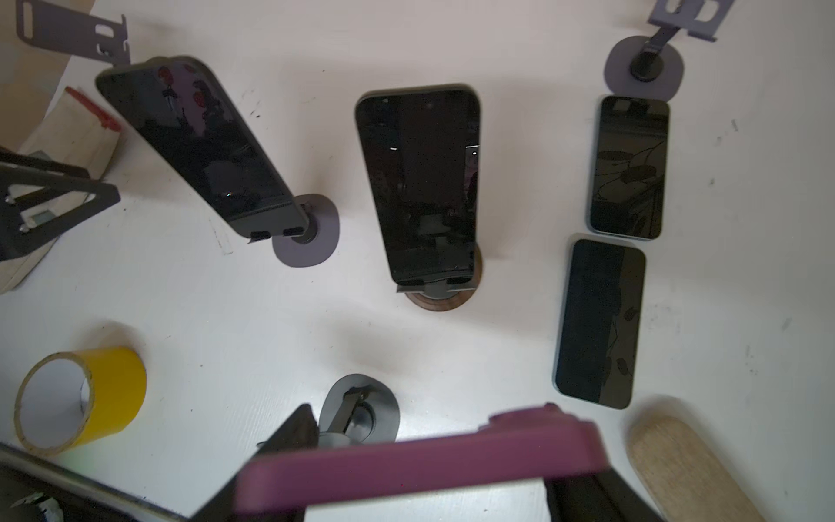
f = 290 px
If you slide a sheet of paper down over the printed photo from its top edge, which of the dark phone seen at (421, 181) or the purple-cased phone seen at (421, 456) gets hidden first?
The dark phone.
Numbering the items starting from the image's left edge, which gets number 1, the flat phone seen at (628, 166) or the dark phone seen at (421, 181)?
The dark phone.
Cropping away the upper part of the picture bit by bit, which of the purple-cased phone seen at (421, 456) or the flat phone seen at (628, 166) is the last to remain?
The purple-cased phone.
Camera's view: is rightward or leftward the way to push the flat phone seen at (628, 166) so it ends up touching the purple-cased phone seen at (421, 456)?
Leftward.
